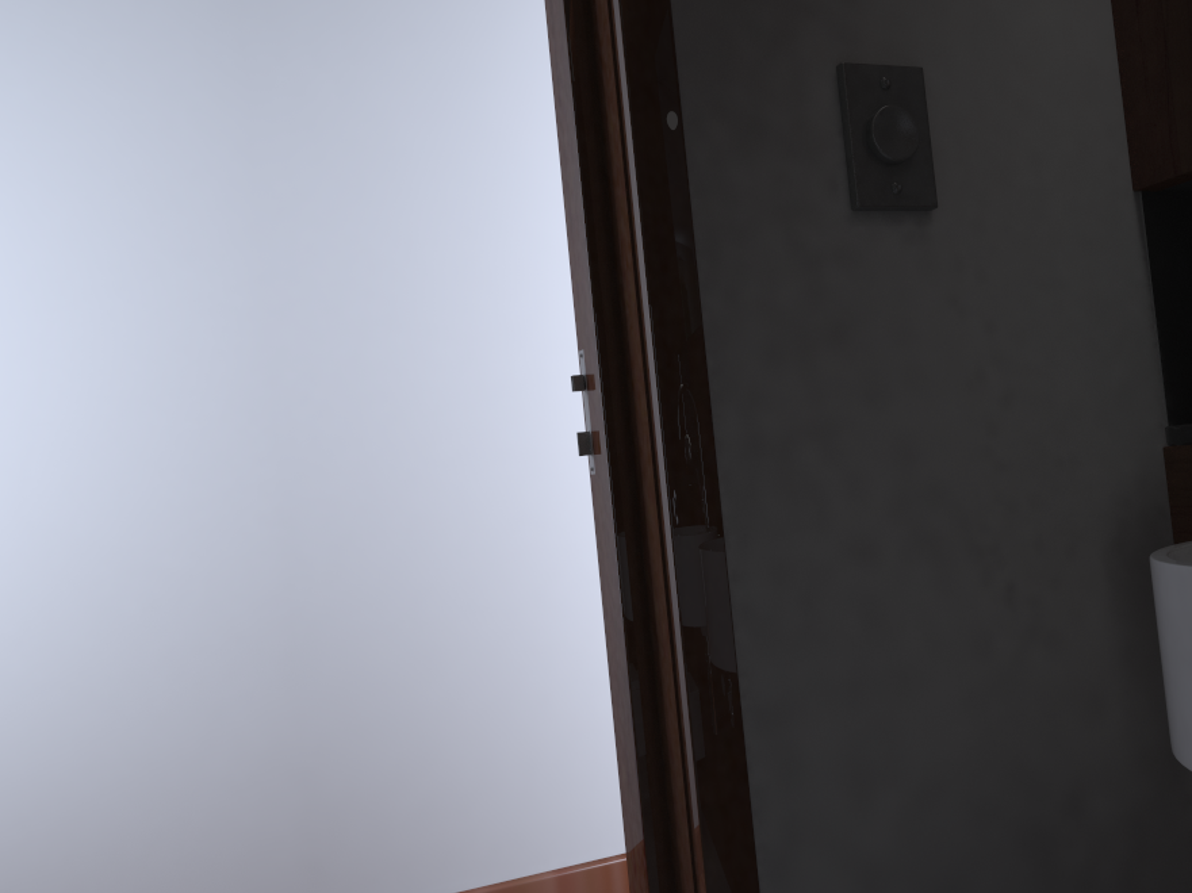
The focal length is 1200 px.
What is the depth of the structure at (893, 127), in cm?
134.0
